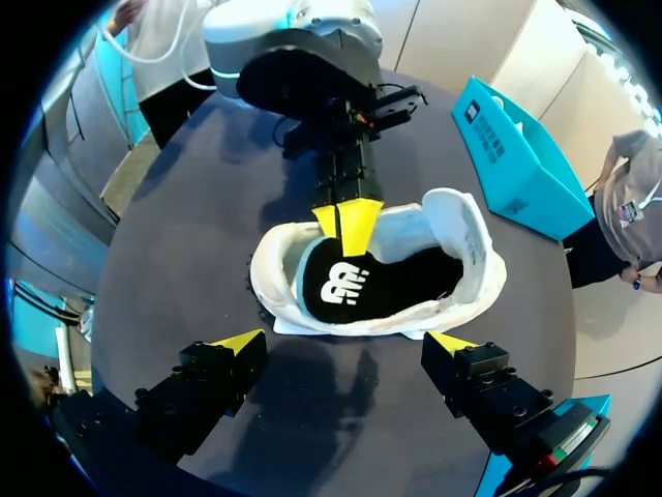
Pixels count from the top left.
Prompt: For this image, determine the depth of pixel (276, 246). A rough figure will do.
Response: Roughly 12 cm

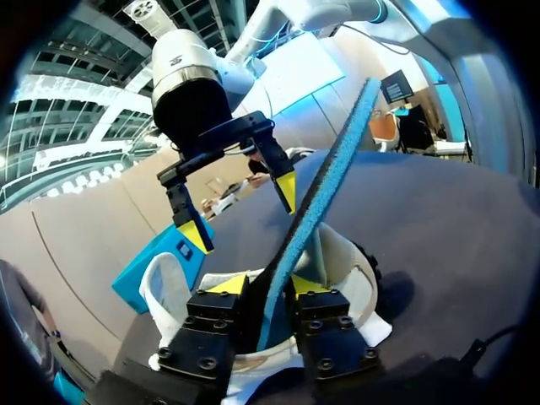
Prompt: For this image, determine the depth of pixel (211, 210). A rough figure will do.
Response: Roughly 170 cm

